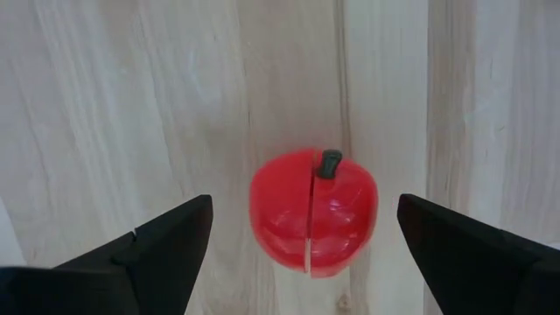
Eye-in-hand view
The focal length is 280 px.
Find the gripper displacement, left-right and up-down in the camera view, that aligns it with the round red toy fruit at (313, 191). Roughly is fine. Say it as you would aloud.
Zero centimetres right / one centimetre up
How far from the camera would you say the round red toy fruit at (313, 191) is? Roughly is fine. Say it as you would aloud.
Ten centimetres
